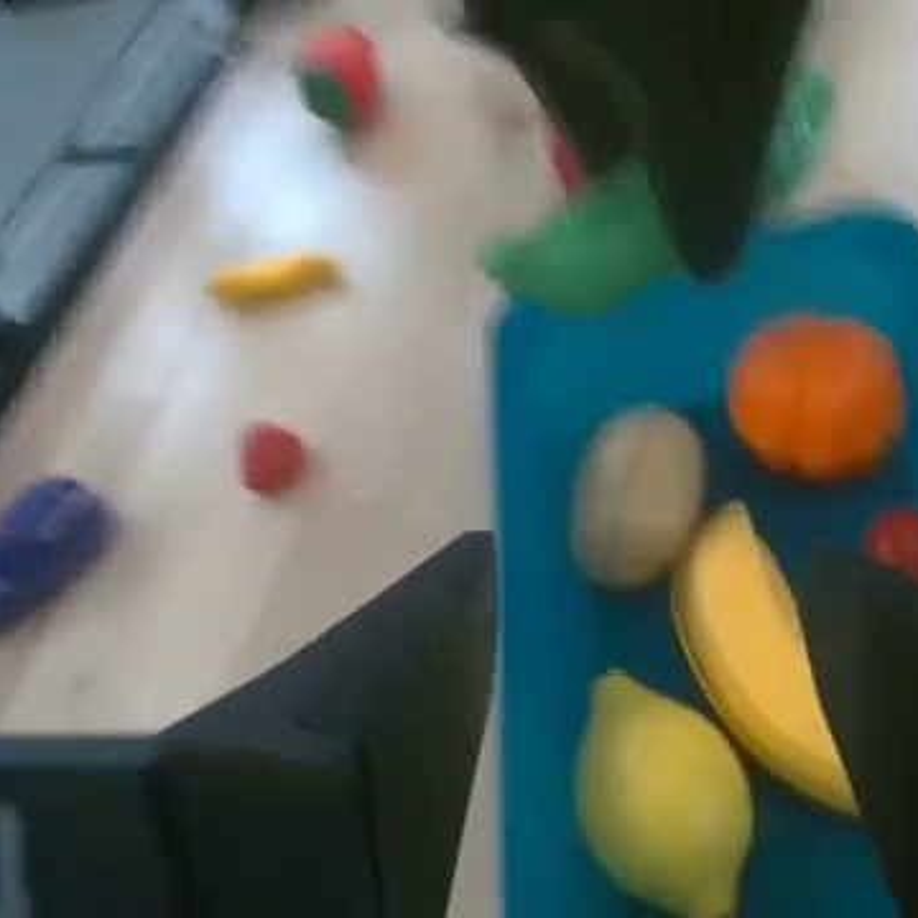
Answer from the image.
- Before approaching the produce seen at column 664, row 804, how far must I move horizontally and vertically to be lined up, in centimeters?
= right by 1.4 / down by 9.2
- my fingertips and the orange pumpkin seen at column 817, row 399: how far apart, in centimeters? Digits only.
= 15.0
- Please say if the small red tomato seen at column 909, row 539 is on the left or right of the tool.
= right
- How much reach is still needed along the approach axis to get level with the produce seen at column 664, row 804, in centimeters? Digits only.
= 6.1
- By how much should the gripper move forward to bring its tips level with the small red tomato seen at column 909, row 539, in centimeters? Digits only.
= 11.7
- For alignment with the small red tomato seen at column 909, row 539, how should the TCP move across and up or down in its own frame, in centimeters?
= right by 8.8 / down by 4.9
